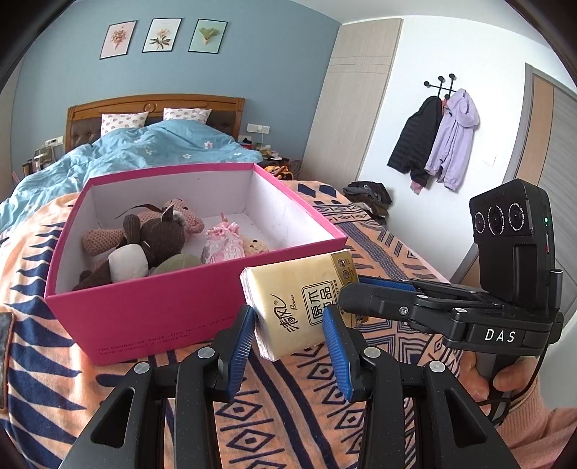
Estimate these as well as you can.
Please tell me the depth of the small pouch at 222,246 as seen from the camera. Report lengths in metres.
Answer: about 0.268 metres
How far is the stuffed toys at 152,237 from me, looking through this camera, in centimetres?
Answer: about 20.5 centimetres
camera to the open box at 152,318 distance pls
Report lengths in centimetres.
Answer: about 14.8 centimetres
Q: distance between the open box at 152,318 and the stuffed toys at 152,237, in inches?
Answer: about 3.8 inches
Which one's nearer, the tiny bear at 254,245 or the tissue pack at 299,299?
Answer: the tissue pack
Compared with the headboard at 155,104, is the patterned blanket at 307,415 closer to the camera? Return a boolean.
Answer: true
